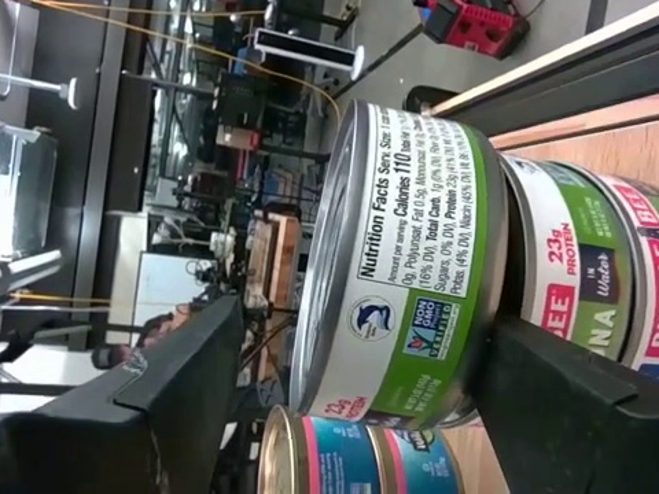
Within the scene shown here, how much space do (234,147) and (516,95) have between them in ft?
13.192

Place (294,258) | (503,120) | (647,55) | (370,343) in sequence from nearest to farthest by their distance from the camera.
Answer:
(370,343) → (647,55) → (503,120) → (294,258)

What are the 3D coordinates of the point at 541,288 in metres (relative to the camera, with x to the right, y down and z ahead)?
(0.049, 0.010, 0.104)

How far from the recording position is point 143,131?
4.259 meters

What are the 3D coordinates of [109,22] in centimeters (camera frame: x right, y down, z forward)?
(-208.9, -212.8, 411.6)

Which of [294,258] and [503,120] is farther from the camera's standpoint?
[294,258]

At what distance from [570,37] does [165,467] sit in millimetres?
1900

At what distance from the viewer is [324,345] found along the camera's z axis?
0.094 metres

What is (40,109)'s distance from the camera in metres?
3.971

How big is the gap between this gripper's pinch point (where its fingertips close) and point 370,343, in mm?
17

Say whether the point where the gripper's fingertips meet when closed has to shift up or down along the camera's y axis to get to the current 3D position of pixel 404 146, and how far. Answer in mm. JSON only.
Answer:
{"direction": "up", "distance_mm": 40}

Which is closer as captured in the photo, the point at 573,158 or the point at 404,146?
the point at 404,146

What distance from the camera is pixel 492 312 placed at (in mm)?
93

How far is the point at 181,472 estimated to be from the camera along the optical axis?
0.067 m

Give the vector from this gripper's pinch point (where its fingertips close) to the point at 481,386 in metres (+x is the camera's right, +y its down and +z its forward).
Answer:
(0.025, 0.011, -0.015)

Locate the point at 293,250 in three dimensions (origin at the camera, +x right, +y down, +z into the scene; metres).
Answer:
(-0.142, 0.013, 1.726)

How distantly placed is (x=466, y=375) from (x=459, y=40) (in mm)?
1957

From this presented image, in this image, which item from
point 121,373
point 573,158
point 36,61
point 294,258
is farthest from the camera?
point 36,61

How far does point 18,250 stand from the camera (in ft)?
11.916

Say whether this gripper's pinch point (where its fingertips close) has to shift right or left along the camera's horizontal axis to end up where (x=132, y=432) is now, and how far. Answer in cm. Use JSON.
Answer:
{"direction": "left", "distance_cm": 3.0}

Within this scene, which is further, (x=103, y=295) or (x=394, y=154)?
(x=103, y=295)

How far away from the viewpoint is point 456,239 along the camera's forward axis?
0.091 metres

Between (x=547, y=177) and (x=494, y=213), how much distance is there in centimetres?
3.4

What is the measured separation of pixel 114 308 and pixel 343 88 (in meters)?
3.012

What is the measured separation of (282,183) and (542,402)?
4.573 m

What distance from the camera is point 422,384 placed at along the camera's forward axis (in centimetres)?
9.6

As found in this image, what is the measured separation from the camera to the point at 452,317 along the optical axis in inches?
3.56
